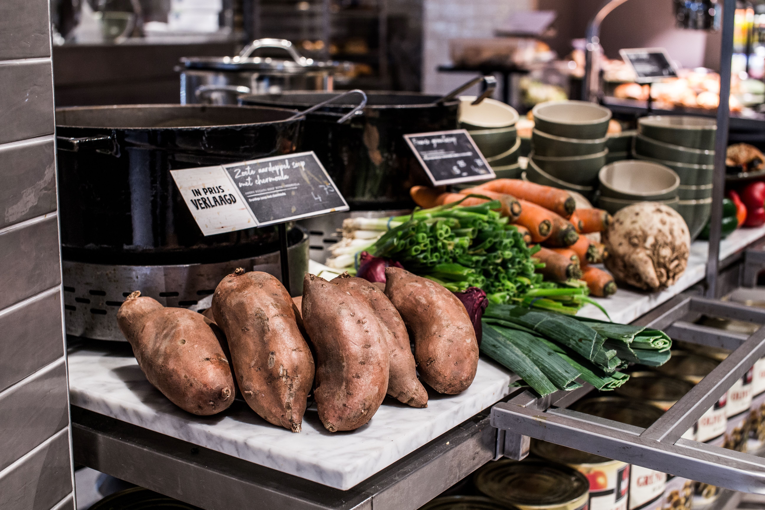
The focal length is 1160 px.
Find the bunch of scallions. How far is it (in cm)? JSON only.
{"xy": [460, 254], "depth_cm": 161.0}
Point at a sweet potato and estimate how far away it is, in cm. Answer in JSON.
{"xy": [265, 346], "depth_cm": 124.4}
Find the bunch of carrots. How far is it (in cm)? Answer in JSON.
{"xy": [543, 226], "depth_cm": 175.3}
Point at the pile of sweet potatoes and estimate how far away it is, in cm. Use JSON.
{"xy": [307, 346], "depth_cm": 126.4}
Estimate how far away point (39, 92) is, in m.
1.165
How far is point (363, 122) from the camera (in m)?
1.740
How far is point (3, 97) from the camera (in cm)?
112.6
